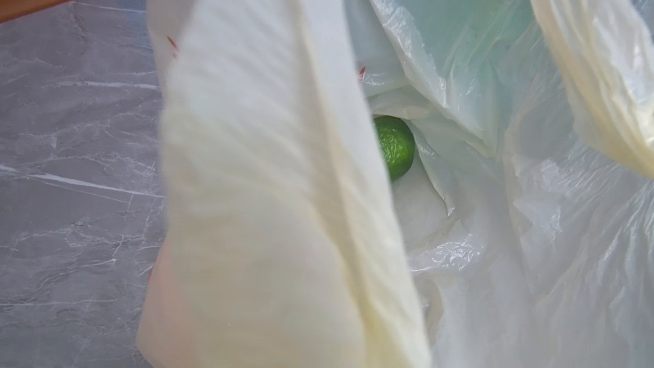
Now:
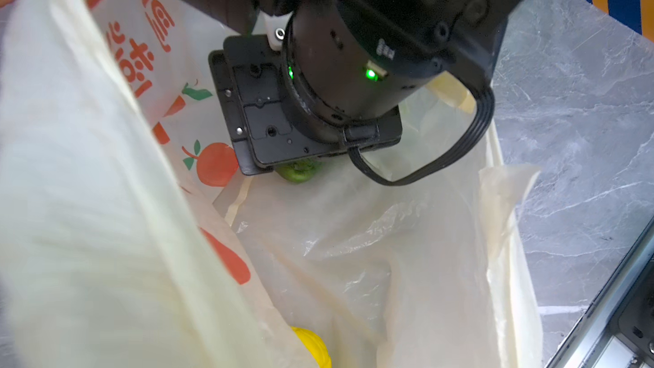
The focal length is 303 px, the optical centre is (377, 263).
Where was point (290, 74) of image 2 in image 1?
moved
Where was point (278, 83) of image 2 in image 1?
moved
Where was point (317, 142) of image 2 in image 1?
moved
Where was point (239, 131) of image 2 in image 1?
moved
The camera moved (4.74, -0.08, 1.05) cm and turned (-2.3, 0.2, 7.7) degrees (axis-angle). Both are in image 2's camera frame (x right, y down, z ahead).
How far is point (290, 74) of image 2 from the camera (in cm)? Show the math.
Match in image 1: it moved, so can't triangulate
Depth by eye: about 14.5 cm
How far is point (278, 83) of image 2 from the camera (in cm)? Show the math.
Match in image 1: it moved, so can't triangulate
Depth by eye: about 17.4 cm
